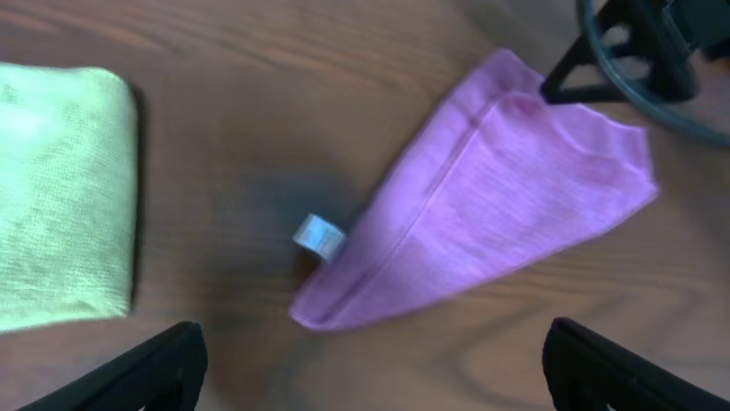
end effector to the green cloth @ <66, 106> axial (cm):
10.9
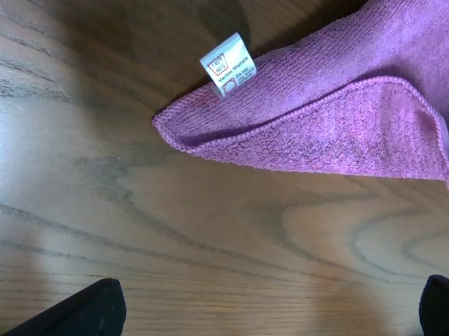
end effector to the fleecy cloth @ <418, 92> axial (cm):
16.2
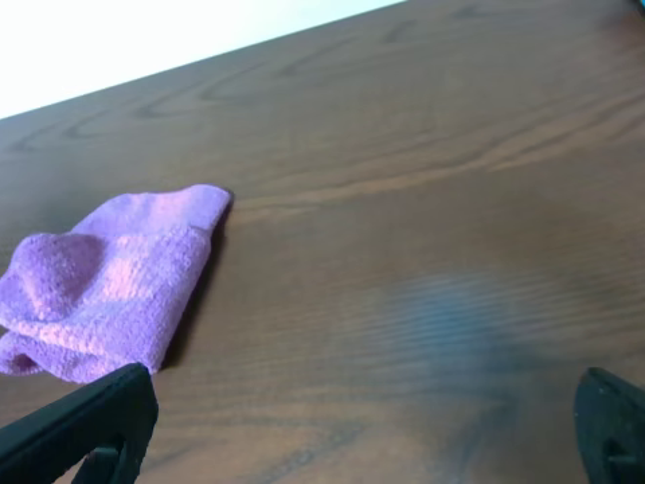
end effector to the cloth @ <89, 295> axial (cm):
20.5
